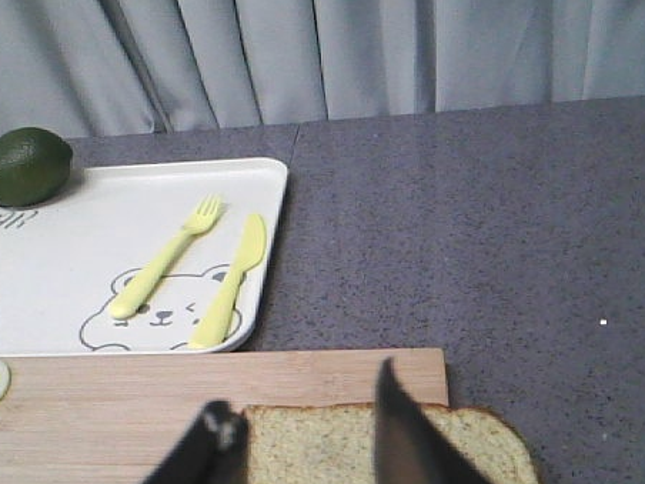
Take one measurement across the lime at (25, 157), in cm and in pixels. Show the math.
Physical span ≈ 6.9 cm
Edge pixels: (25, 127), (25, 204)
Span in pixels = 204 - 127 = 77 px
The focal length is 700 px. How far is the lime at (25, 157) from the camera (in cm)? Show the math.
Depth = focal length * physical span / span in pixels = 700 * 6.9 / 77 = 62.7 cm
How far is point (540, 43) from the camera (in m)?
0.670
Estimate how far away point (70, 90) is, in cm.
76.4
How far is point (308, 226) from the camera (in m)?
0.574
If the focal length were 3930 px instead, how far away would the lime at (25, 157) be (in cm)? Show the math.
Depth = focal length * physical span / span in pixels = 3930 * 6.9 / 77 = 352.2 cm
